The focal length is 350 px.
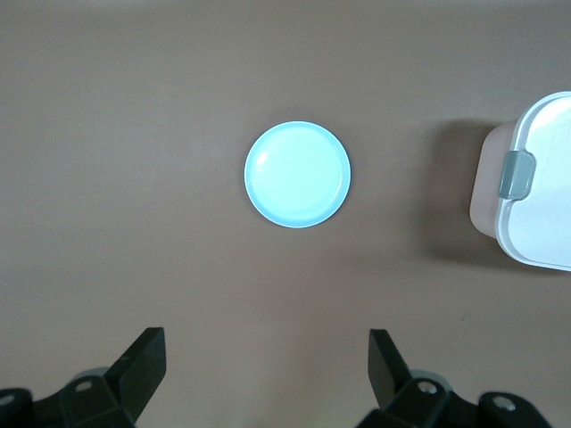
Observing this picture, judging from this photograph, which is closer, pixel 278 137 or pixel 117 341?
pixel 278 137

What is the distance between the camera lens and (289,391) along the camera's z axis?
2.219 feet

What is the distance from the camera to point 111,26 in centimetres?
59.8

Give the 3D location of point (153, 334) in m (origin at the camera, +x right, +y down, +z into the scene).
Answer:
(-0.056, 0.048, 0.142)

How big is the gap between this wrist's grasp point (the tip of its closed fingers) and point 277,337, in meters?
0.526

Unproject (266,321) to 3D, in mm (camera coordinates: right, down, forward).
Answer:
(-42, 197, 659)

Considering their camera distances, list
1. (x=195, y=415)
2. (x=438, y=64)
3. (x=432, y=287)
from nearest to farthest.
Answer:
1. (x=438, y=64)
2. (x=432, y=287)
3. (x=195, y=415)

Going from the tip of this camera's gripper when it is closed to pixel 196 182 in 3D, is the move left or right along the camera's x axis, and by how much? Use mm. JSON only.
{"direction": "left", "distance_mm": 156}

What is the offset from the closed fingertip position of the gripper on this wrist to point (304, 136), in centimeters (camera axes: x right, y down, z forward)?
(3.9, -20.3, 43.8)

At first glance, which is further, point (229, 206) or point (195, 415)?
point (195, 415)

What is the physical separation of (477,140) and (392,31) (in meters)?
0.242

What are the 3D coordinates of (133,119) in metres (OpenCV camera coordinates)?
(-0.278, -0.176, 0.617)

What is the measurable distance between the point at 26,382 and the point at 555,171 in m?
0.993

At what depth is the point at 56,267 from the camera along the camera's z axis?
65.6 centimetres

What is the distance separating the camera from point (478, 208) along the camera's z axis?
22.75 inches

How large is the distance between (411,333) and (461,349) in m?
0.102

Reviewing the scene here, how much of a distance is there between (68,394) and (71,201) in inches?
25.23

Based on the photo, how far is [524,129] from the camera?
18.13 inches

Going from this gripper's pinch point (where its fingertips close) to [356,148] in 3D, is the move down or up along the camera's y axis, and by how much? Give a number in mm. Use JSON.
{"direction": "up", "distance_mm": 186}

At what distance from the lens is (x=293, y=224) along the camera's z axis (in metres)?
0.618

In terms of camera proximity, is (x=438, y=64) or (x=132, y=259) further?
(x=132, y=259)

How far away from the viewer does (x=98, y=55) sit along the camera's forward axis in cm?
60.5

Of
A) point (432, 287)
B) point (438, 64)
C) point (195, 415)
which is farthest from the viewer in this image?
point (195, 415)

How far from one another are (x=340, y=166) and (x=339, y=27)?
238 mm

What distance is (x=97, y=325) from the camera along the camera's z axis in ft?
2.194

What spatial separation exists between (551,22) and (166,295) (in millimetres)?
832

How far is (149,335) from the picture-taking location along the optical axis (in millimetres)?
141
